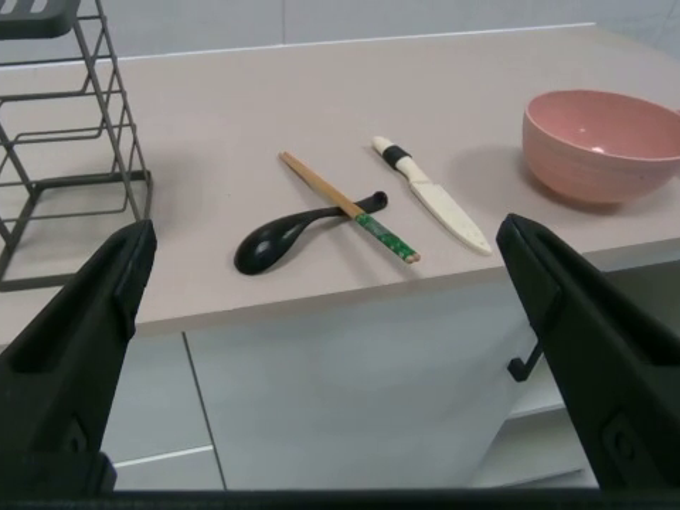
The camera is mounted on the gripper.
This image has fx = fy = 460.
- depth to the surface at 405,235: 42 cm.
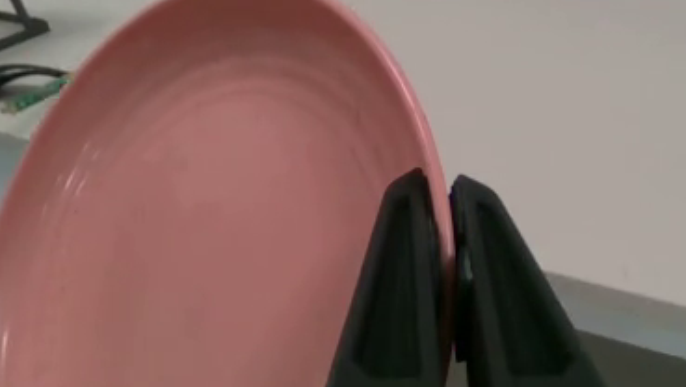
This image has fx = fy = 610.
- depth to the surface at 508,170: 43 cm.
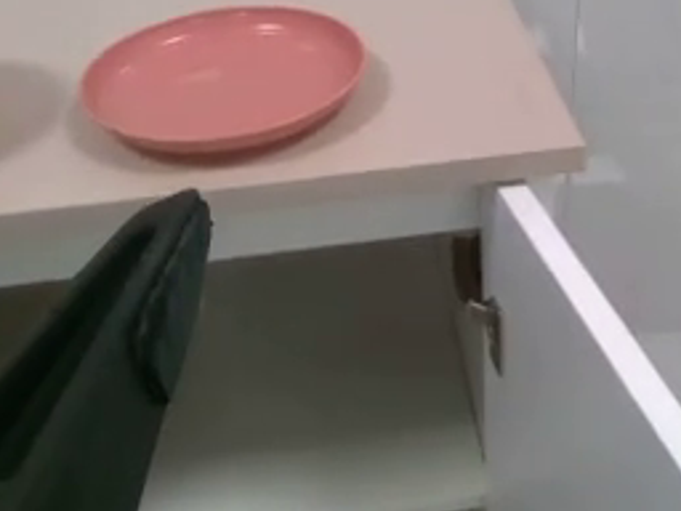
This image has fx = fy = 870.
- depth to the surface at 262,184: 47 cm.
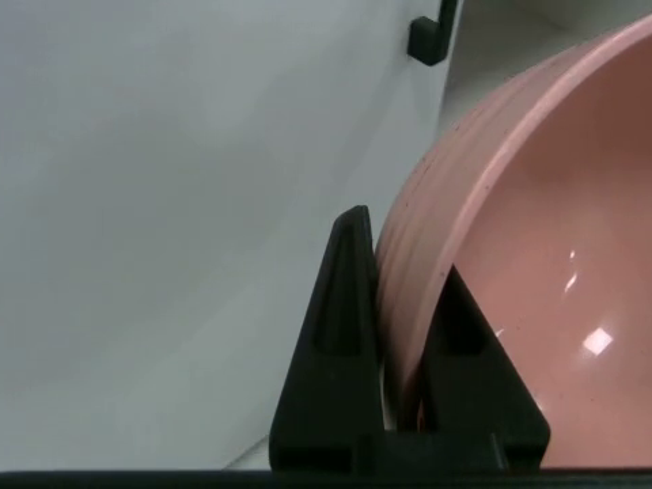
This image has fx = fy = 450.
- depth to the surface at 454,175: 8 cm.
